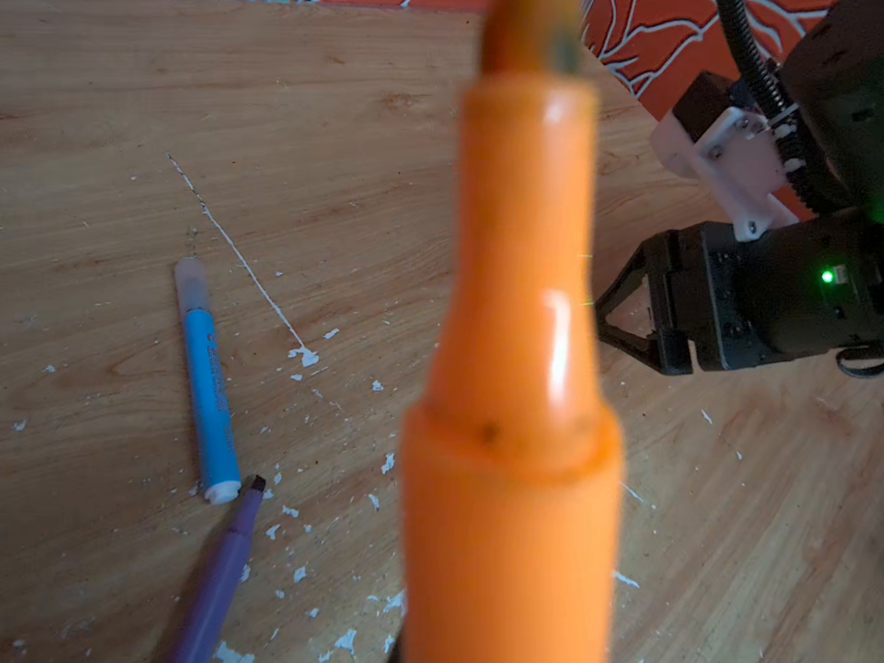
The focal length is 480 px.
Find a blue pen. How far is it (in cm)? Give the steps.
Pixel: (208, 377)
Edges: (193, 259), (223, 503)
Span in pixels = sqrt((223 - 193)**2 + (503 - 259)**2) = 246 px
True span ~ 13.5 cm
Distance from the camera = focal length * true span / span in pixels = 480 * 13.5 / 246 = 26.3 cm
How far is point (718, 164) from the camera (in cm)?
25.1
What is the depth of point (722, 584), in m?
0.301
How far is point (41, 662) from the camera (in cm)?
18.3
